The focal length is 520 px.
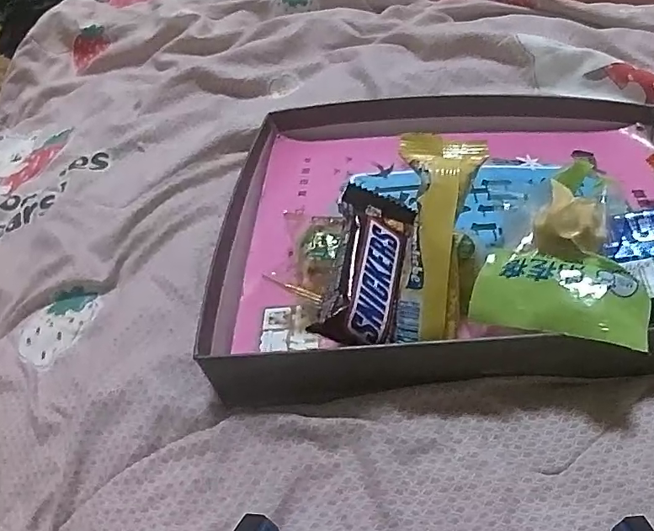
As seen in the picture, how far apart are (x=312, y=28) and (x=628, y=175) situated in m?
0.365

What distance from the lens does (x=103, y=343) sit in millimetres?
270

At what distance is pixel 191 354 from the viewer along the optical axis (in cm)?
25.0

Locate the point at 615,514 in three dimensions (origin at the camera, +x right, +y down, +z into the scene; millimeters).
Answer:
(111, 95, 162)

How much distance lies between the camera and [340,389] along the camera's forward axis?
221 mm

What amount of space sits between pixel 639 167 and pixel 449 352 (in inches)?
9.18

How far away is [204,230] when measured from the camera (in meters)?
0.325

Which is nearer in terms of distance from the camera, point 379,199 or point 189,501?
point 189,501

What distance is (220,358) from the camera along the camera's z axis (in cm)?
21.5

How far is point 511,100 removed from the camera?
0.362 meters

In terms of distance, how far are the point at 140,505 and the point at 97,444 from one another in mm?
39

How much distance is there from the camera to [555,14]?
52.8cm

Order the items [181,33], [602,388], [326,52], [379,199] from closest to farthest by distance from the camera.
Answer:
[602,388] < [379,199] < [326,52] < [181,33]

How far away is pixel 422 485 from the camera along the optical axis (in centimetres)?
18.8

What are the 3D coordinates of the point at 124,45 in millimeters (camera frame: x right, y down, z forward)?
(-271, -292, 599)

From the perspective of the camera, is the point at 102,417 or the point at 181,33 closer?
the point at 102,417

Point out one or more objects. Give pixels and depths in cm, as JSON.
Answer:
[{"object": "shallow box", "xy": [503, 361], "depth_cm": 20.7}, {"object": "quilt", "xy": [460, 482], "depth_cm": 18.7}]

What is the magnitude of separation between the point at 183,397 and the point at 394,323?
0.103 metres
